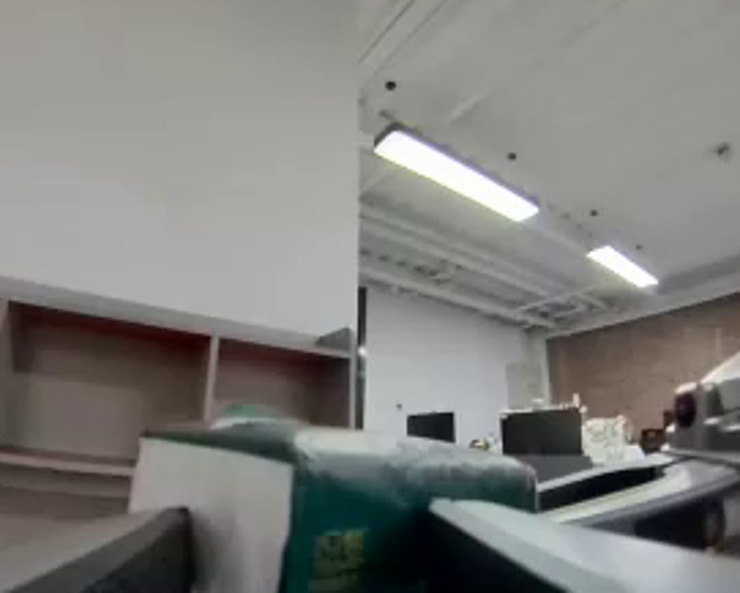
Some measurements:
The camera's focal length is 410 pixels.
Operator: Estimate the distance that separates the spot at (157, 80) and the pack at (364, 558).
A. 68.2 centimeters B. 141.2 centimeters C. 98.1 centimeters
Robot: C.
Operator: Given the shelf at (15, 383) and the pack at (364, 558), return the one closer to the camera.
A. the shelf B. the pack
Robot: B.
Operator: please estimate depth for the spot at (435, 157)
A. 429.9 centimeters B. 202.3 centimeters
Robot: B.
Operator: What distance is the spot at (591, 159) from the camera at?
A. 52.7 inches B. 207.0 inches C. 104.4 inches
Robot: C.
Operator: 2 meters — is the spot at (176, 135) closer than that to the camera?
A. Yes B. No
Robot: A.
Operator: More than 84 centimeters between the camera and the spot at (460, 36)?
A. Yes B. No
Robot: A.
